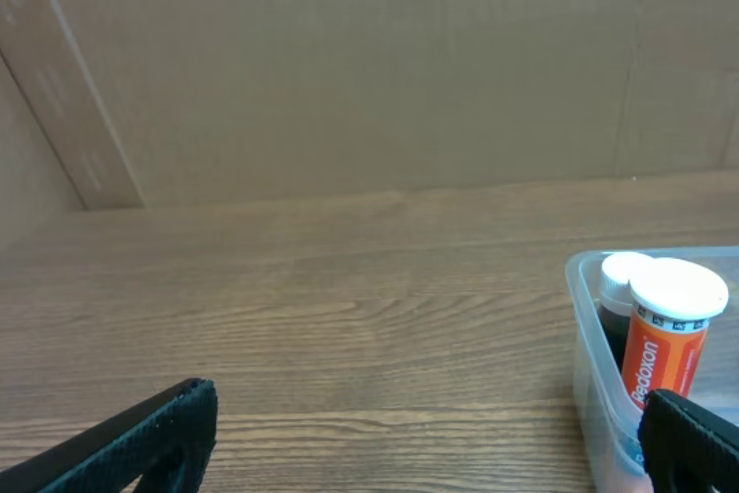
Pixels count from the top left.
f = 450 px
For the white cap at (679,289), what's the left/right correction for the gripper? Roughly is fine.

10 centimeters right

how far ahead along the gripper direction is the white cap at (679,289)
Roughly is fine.

7 centimeters

